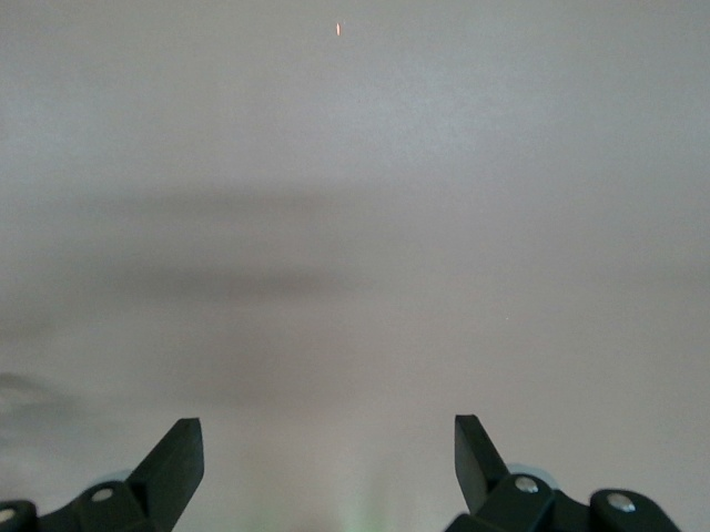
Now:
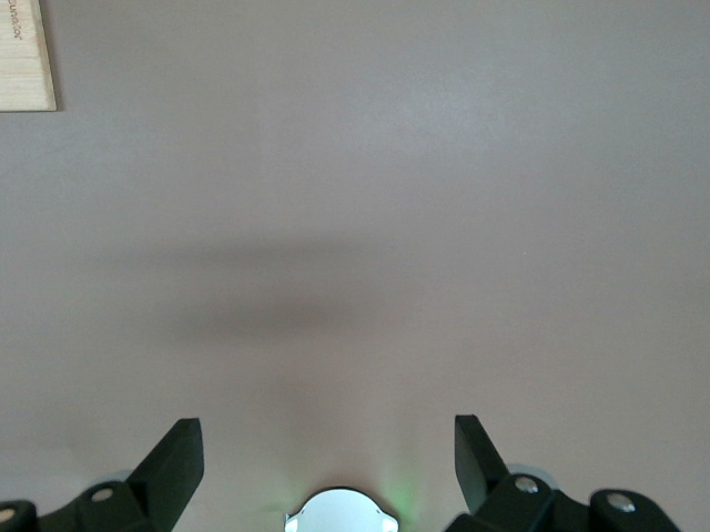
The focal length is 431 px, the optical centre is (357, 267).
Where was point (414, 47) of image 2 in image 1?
[396, 96]
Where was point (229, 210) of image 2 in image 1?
[184, 263]
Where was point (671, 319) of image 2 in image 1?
[651, 389]
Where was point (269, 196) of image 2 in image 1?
[229, 251]
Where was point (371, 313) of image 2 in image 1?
[339, 376]
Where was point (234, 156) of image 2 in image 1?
[191, 206]
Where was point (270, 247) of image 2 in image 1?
[229, 305]
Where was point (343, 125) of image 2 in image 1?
[314, 178]
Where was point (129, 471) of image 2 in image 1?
on the gripper
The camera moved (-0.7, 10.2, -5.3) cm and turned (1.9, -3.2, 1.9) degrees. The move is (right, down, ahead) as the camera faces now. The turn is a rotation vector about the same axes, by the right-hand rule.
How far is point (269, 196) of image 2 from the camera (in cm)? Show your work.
Match in image 1: (229, 251)
Lens distortion: small
Corrected for the turn = (229, 251) rotated by (-1.9, 3.2, -1.9) degrees = (255, 269)
Parallax in y = 269 − 196 = 73 px
Pixels from centre = 269 − 267 = 2 px
Depth = (focal length × move down − pixels from centre × move ahead) ÷ parallax = (431 × 10.2 − 2 × (-5.3)) ÷ 73 = (4396.2 − (-10.6)) ÷ 73 = 4406.8 ÷ 73 = 60.4 cm
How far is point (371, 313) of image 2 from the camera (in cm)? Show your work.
Match in image 1: (339, 376)
Lens distortion: small
Corrected for the turn = (339, 376) rotated by (-1.9, 3.2, -1.9) degrees = (367, 391)
Parallax in y = 391 − 313 = 78 px
Pixels from centre = 391 − 267 = 124 px
Depth = (focal length × move down − pixels from centre × move ahead) ÷ parallax = (431 × 10.2 − 124 × (-5.3)) ÷ 78 = (4396.2 − (-657.2)) ÷ 78 = 5053.4 ÷ 78 = 64.8 cm
